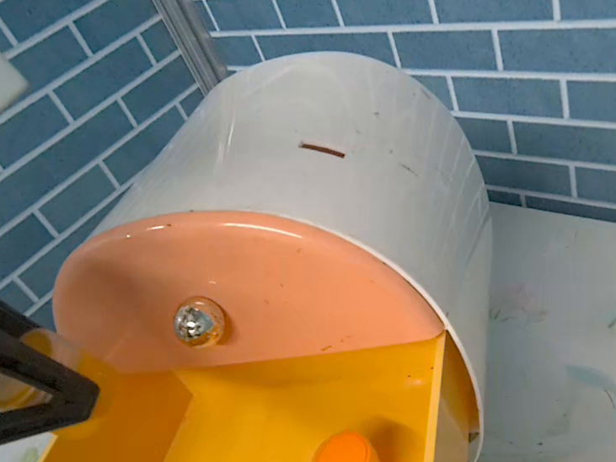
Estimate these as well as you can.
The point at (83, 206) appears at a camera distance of 79.3 centimetres.
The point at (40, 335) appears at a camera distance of 24.2 centimetres.
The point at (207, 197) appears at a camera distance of 28.1 centimetres.
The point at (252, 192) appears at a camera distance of 27.6 centimetres.
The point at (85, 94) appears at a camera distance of 78.3 centimetres.
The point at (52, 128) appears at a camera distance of 76.0 centimetres.
